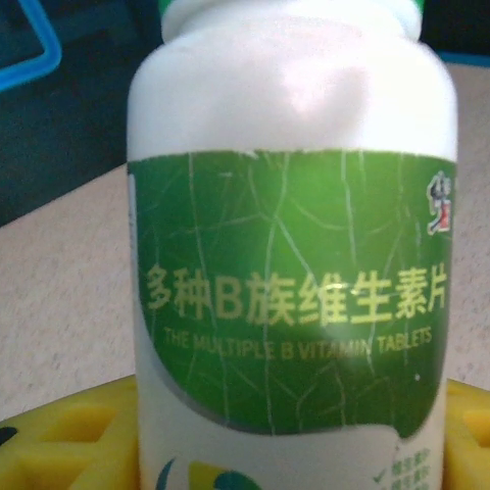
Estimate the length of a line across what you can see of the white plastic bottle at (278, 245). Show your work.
Physical size ≈ 4.2 cm
Edges: (134, 245), (450, 245)
Apparent size = 450 − 134 = 316 px
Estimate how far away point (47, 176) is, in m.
0.507
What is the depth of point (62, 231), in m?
0.461
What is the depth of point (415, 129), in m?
0.048
